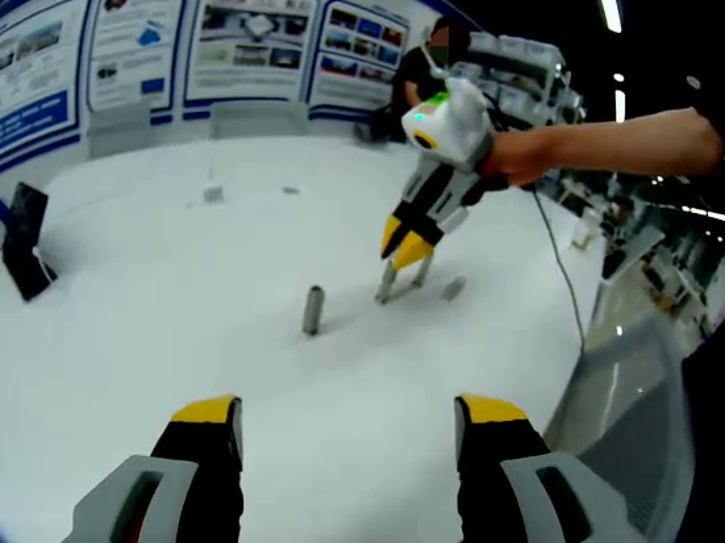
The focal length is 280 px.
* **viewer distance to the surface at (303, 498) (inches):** 5.8
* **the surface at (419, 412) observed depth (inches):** 9.1
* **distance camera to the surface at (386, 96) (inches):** 95.1
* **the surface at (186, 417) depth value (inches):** 3.0
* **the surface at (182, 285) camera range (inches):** 11.1
